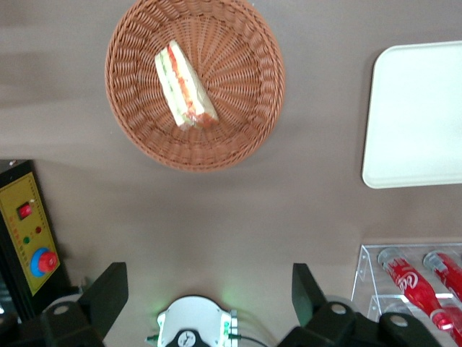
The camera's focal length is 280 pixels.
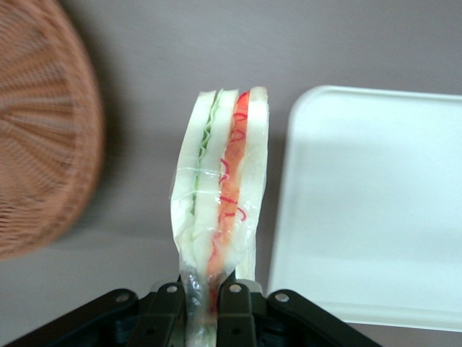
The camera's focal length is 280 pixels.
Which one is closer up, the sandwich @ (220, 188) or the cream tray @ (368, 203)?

the sandwich

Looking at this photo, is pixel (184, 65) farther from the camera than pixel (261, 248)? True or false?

false

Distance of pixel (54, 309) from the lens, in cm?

35.7cm

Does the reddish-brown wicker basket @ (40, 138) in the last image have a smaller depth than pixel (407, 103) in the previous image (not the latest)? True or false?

true

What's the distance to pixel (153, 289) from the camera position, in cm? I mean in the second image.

12.2cm

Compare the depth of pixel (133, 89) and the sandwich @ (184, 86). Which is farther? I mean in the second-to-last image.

pixel (133, 89)

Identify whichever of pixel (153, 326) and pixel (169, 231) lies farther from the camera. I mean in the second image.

pixel (169, 231)

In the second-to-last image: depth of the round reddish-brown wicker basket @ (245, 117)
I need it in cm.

51.4cm

